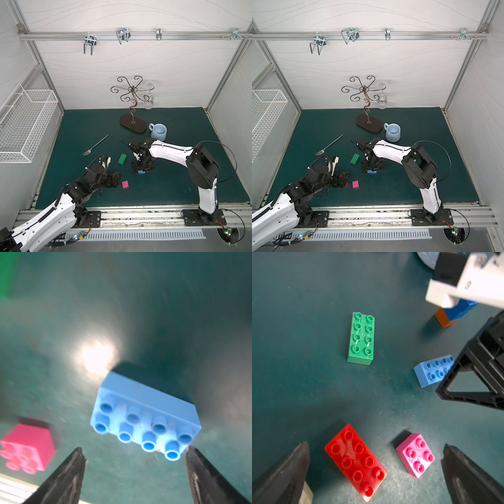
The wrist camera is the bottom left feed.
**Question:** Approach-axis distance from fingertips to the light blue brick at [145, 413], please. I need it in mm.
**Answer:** approx. 6 mm

